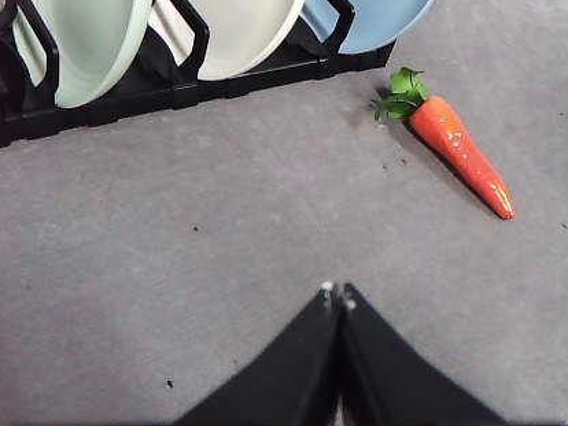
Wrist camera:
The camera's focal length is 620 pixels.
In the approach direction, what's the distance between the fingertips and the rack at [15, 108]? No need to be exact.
about 34 cm
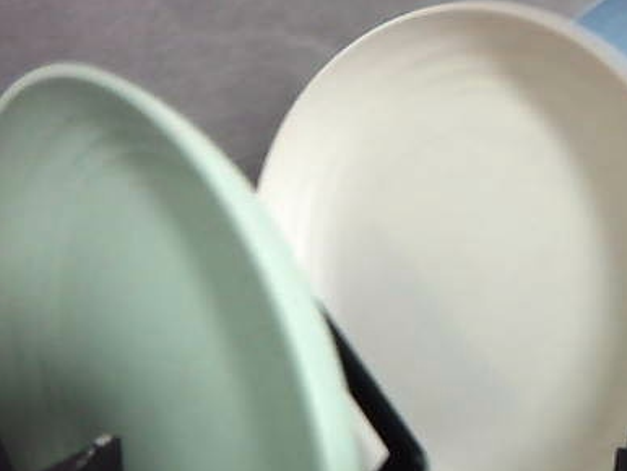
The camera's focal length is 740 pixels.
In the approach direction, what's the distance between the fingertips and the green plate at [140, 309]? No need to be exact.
about 8 cm
